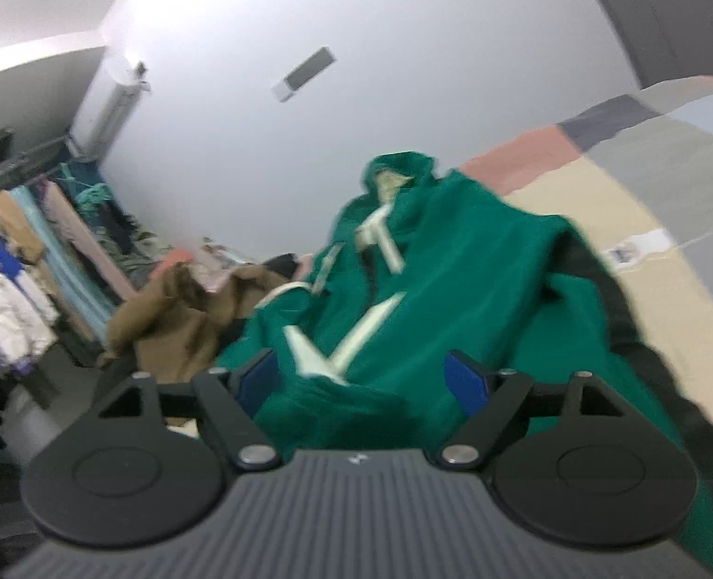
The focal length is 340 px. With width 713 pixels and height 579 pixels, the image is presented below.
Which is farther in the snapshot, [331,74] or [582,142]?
[331,74]

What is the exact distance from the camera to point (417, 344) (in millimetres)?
303

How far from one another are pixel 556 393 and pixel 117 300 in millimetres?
1928

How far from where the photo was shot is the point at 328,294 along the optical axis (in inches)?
20.78

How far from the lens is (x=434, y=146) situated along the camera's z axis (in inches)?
58.07

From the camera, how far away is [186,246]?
2071 millimetres

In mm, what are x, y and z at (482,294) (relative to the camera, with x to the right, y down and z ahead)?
(111, 5, 289)

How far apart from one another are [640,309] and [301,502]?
10.11 inches

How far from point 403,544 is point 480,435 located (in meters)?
0.031

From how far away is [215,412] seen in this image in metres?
0.070

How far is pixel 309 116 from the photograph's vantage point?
1512 millimetres

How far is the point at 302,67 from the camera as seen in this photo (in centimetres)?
137.8

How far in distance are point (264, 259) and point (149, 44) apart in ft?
5.015

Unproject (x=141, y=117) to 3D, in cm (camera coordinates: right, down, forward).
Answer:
(-130.2, -101.7, 158.1)

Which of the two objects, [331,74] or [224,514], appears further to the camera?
[331,74]

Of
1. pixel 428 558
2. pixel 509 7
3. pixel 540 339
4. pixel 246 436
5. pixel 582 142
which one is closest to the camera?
pixel 428 558

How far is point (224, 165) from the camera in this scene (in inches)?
67.60

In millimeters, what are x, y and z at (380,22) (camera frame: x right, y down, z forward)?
(105, -1181, 1183)

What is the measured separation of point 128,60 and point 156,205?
3.236 feet

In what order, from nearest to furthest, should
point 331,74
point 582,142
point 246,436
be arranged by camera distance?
point 246,436 → point 582,142 → point 331,74

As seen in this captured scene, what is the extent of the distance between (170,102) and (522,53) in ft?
6.018

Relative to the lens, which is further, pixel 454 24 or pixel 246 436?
pixel 454 24

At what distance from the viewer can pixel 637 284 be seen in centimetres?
20.2
